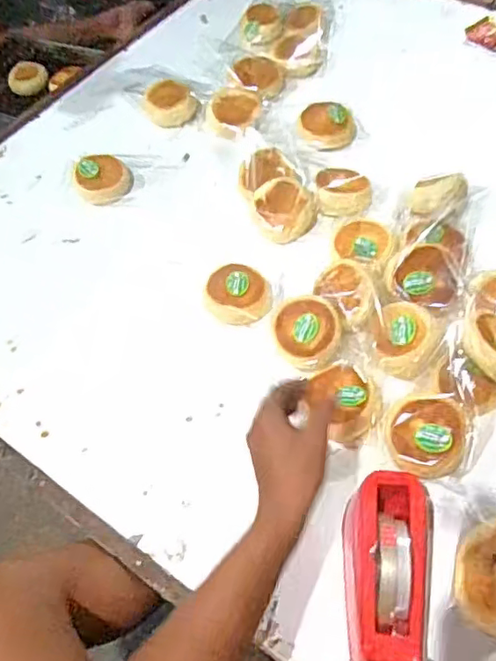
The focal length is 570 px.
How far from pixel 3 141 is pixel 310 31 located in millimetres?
618

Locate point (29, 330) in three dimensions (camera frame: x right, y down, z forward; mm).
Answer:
(-303, -1, 793)

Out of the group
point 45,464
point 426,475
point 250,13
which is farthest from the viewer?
point 250,13

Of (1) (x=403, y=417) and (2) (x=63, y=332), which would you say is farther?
(2) (x=63, y=332)

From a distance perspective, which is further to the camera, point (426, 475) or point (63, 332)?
point (63, 332)

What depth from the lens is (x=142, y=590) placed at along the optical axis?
58.7 centimetres

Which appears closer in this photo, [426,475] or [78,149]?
[426,475]

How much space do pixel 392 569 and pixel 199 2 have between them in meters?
1.238

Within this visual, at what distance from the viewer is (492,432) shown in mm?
656

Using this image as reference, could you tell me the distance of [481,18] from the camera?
3.743ft

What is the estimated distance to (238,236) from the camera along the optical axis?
86.8 centimetres

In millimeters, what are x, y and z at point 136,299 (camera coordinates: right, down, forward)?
(-162, -46, 834)

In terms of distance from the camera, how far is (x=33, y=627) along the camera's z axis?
52.0 cm

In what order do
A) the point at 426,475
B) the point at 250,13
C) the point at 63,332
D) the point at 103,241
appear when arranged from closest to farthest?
1. the point at 426,475
2. the point at 63,332
3. the point at 103,241
4. the point at 250,13

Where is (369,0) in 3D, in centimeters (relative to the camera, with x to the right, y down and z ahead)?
(25.6, -69.4, 120.1)

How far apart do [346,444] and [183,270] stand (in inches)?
14.25

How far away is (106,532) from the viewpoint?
0.629 meters

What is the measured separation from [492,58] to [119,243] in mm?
797

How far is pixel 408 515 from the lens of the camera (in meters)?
0.538

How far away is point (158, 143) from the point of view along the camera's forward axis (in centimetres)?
97.8

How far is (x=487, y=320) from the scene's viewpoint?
65.6 centimetres

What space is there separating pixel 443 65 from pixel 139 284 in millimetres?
743

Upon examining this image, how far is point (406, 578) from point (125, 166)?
720mm
